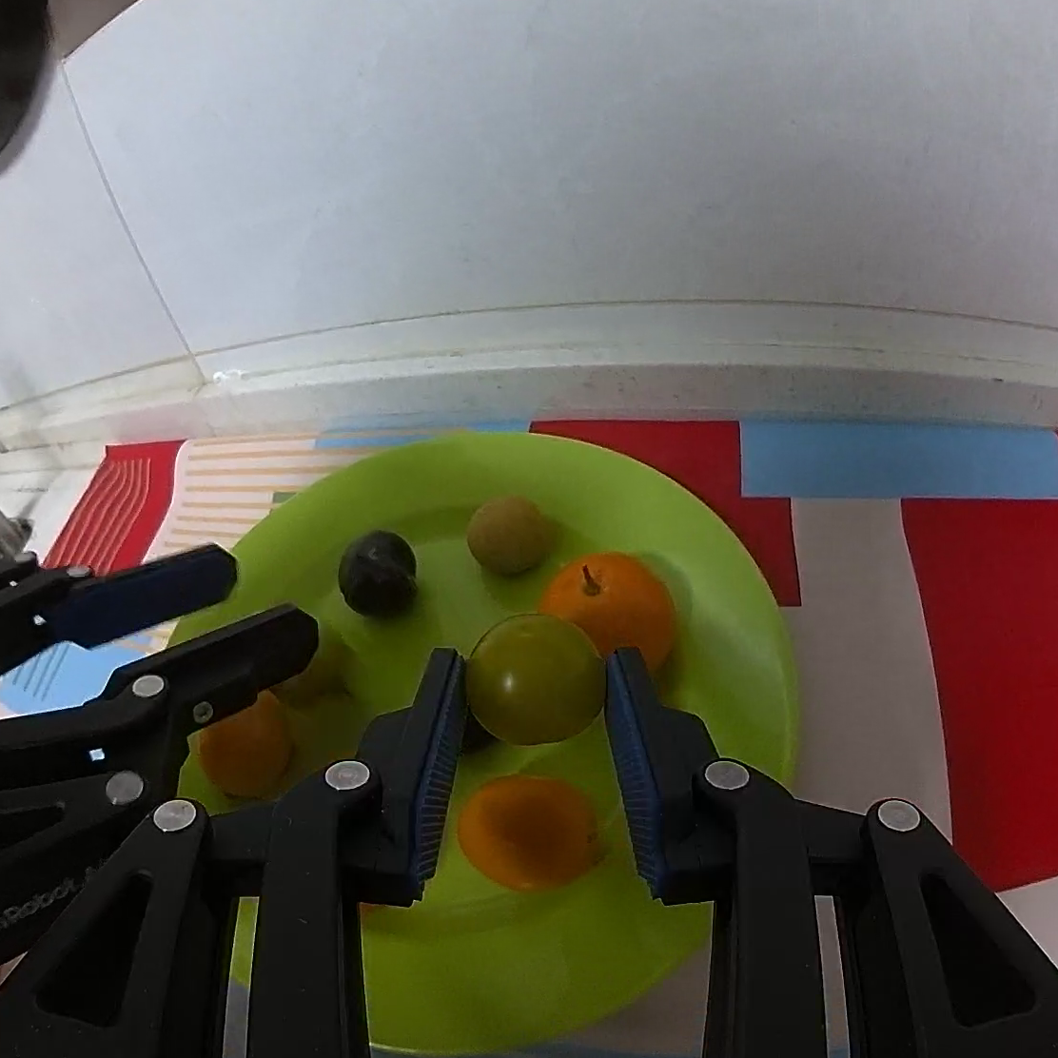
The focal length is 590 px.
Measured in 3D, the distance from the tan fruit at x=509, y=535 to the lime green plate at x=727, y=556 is 0.07 m.
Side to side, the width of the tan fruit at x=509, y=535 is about 0.03 m.
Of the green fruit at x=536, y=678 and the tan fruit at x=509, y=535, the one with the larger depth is the tan fruit.
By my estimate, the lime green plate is 0.18 m from the camera.
